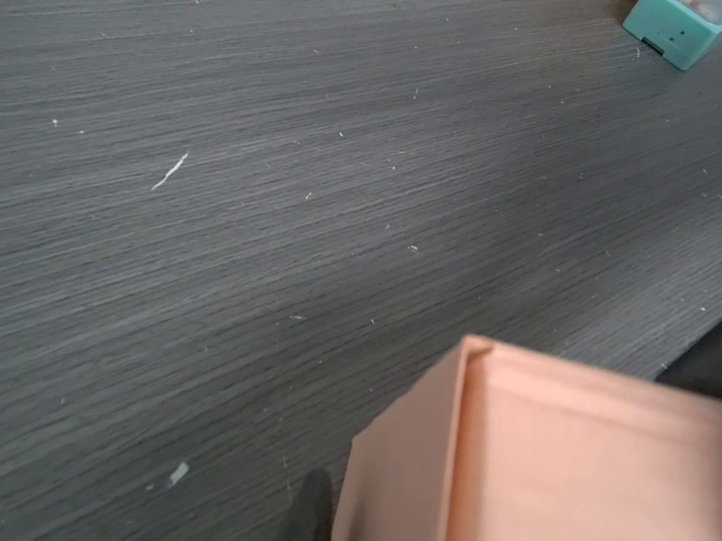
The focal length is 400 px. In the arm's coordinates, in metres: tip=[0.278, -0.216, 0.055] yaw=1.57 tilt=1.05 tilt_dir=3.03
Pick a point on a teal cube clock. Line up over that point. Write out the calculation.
Teal cube clock: at (682, 18)
Where the gripper would land: (334, 510)
Error right in the image ≈ 0.244 m
Error up in the image ≈ 0.288 m
Image right, in the arm's axes = (cos(yaw), sin(yaw)) = (cos(1.57), sin(1.57)) = (0.001, 1.000)
Image up, in the arm's axes = (-sin(yaw), cos(yaw)) = (-1.000, 0.001)
Move = error right × image right + error up × image up = 0.244 × (0.001, 1.000) + 0.288 × (-1.000, 0.001) = (-0.288, 0.244) m
Target = tip + move = (0.278, -0.216) + (-0.288, 0.244) = (-0.010, 0.028) m
Length of the move = √((-0.288)² + 0.244²) = 0.377 m
Lined up already (within 0.02 m)? 0.377 ≥ 0.02, so no
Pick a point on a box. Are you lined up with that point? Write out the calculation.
Box: at (566, 501)
Where the gripper would land: (334, 510)
Error right in the image ≈ 0.016 m
Error up in the image ≈ -0.005 m (measured in the arm's xy plane; from this camera angle, the point appears above the landing spot)
Image right, in the arm's axes = (cos(yaw), sin(yaw)) = (cos(1.57), sin(1.57)) = (0.001, 1.000)
Image up, in the arm's axes = (-sin(yaw), cos(yaw)) = (-1.000, 0.001)
Move = error right × image right + error up × image up = 0.016 × (0.001, 1.000) + (-0.005) × (-1.000, 0.001) = (0.005, 0.016) m
Target = tip + move = (0.278, -0.216) + (0.005, 0.016) = (0.283, -0.200) m
Length of the move = √(0.005² + 0.016²) = 0.017 m
Lined up (within 0.02 m)? 0.017 < 0.02, so yes
